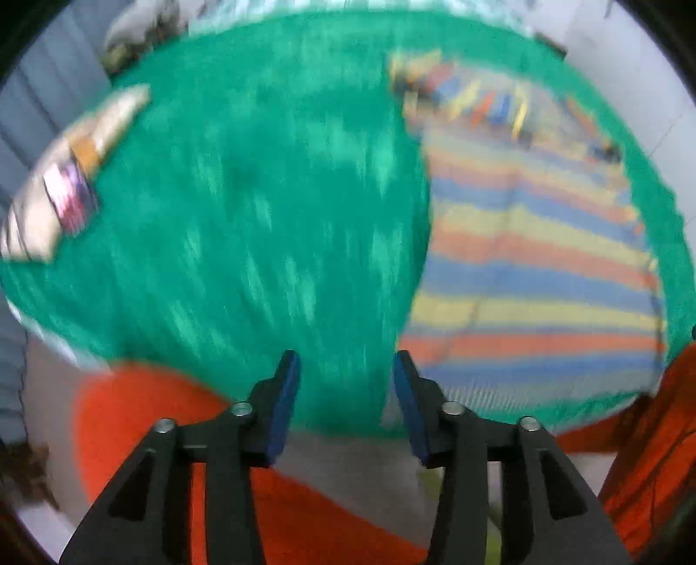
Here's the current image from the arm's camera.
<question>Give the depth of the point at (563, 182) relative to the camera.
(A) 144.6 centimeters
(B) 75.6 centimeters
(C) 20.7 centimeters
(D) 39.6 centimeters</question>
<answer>C</answer>
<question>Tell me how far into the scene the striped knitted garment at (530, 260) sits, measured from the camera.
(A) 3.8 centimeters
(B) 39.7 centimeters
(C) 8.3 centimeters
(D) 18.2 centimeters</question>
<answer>D</answer>
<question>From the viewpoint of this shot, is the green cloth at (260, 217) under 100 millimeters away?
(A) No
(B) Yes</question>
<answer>A</answer>
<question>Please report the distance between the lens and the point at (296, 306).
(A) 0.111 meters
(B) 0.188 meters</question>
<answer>B</answer>
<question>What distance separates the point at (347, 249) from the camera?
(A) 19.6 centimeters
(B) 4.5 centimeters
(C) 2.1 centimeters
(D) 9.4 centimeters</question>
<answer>A</answer>
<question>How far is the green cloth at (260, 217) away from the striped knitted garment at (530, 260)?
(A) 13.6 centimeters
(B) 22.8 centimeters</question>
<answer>B</answer>
